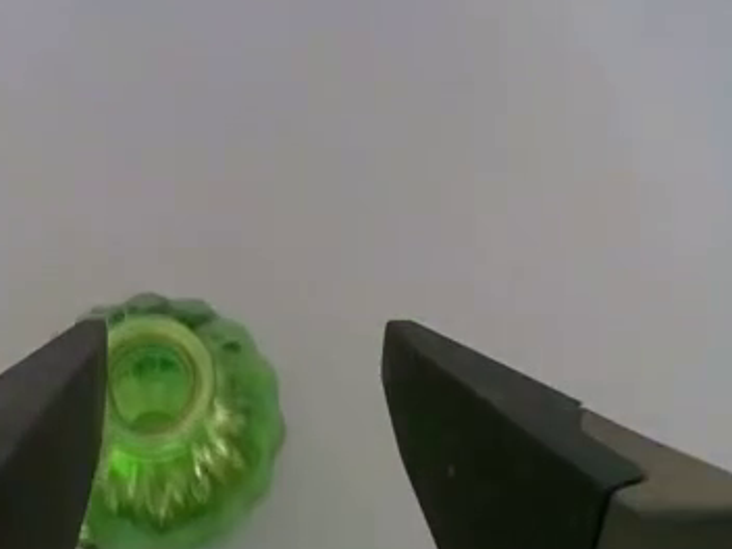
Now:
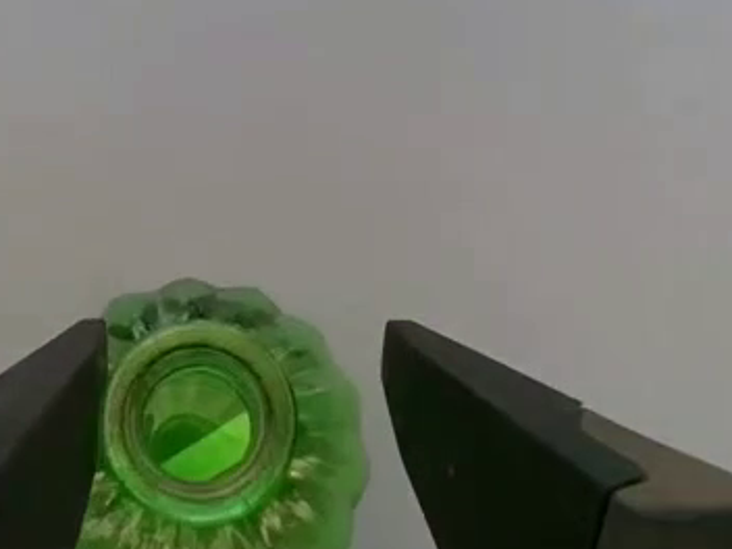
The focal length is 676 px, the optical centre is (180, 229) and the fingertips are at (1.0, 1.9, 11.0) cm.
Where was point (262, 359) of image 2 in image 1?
[201, 348]
